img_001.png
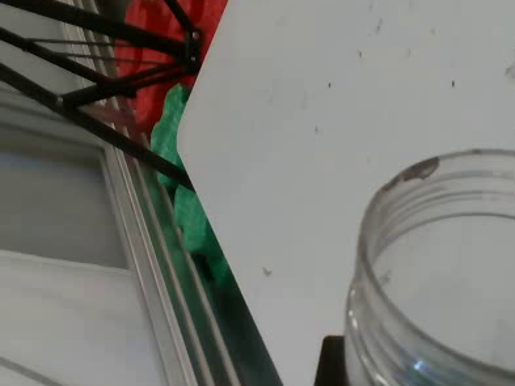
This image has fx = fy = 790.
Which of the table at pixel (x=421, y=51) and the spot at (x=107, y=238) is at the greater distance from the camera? spot at (x=107, y=238)
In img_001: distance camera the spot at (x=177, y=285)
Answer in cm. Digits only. 87.4
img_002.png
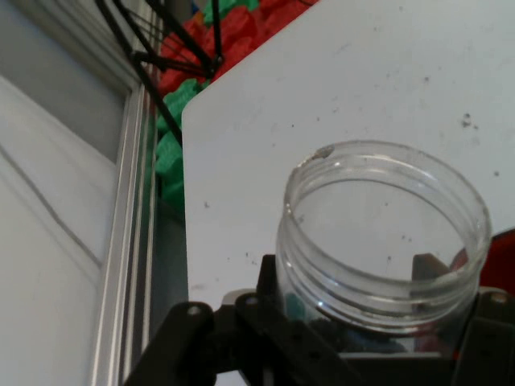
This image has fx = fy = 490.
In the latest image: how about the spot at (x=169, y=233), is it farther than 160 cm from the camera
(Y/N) N.
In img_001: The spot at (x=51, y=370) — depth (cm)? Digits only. 80.1
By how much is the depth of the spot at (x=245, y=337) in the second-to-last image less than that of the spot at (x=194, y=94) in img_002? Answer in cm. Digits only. 14.1
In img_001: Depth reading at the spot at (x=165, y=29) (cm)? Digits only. 117.7
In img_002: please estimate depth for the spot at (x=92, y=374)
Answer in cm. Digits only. 62.4
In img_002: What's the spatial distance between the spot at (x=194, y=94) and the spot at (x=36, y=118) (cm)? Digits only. 31.3
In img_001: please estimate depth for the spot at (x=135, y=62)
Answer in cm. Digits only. 120.3
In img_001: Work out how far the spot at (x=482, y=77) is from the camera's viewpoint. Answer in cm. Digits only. 45.8
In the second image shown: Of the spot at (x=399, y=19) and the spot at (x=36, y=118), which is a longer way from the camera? spot at (x=36, y=118)
